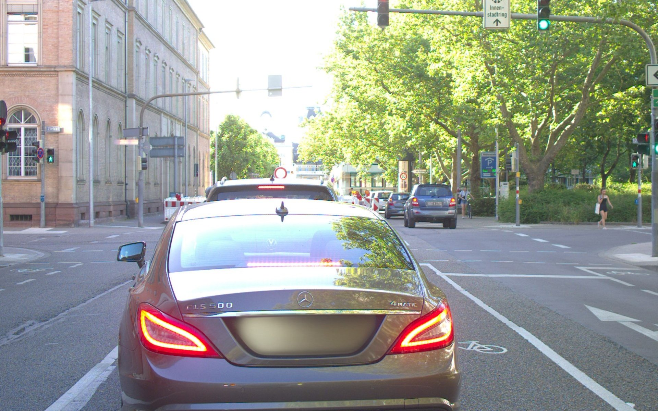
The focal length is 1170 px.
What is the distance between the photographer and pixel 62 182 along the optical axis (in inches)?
1747

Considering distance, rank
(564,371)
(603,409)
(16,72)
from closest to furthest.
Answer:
(603,409) < (564,371) < (16,72)

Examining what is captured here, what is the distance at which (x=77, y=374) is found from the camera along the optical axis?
31.6ft

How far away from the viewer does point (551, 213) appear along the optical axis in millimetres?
50728

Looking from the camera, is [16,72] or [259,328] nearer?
[259,328]

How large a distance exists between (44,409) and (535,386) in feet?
12.3

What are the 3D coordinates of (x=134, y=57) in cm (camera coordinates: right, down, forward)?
(-917, -683, 5601)

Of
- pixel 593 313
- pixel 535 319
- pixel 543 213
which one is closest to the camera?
pixel 535 319

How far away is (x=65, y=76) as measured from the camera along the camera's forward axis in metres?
44.3

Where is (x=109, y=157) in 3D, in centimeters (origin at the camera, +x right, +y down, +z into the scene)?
(-926, -184, 4998)

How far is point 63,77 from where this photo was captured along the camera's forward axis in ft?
145

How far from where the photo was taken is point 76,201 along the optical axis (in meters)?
44.3

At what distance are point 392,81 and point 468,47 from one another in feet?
56.0

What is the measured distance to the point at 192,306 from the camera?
18.7 ft

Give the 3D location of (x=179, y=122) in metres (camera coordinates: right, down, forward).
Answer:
(-8.73, -4.68, 69.77)

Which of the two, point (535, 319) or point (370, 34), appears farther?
point (370, 34)

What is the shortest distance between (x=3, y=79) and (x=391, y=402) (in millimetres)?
41047

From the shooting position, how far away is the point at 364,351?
573 centimetres

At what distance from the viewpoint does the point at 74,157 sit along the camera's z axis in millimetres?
44266

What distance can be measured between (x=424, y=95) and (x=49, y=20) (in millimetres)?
26786

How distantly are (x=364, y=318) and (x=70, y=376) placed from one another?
4.64 metres

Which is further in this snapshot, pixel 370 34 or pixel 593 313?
pixel 370 34

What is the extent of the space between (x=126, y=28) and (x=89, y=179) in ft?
36.4
